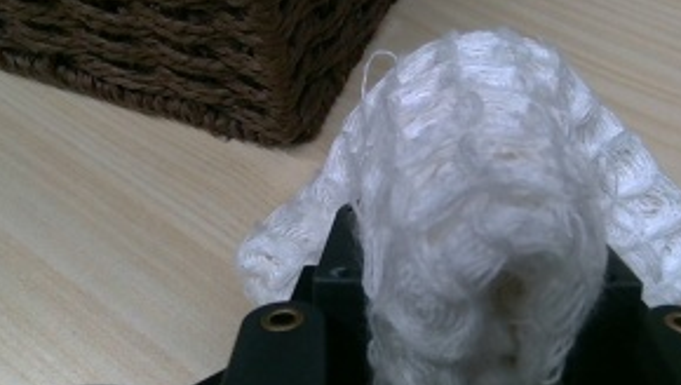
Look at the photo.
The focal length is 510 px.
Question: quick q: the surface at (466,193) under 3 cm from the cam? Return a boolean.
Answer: False

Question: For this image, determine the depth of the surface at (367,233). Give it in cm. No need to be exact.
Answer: ~8 cm

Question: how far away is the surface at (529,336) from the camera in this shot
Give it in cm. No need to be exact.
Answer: ~7 cm

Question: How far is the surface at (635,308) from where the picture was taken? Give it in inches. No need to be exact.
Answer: ~3 in

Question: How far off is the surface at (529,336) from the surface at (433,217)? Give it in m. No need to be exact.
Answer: ~0.02 m

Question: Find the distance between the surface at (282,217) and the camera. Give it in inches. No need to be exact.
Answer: ~4 in

